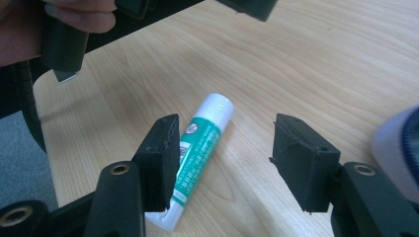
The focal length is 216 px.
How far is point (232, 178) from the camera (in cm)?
14.6
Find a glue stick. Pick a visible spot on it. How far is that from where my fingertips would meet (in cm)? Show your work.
Where the fingertips would meet: pixel (225, 130), depth ≈ 11.2 cm
Glue stick: pixel (200, 158), depth ≈ 13.6 cm
Forward = object depth - fingertip depth = 13.6 - 11.2 = 2.4 cm
Right of the fingertips ≈ -1.5 cm
Down from the fingertips ≈ 1.9 cm
Total distance = sqrt(forward^2 + right^2 + down^2) = sqrt(2.4^2 + (-1.5)^2 + 1.9^2) = 3.4 cm
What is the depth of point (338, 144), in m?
0.15
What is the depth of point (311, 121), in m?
0.17
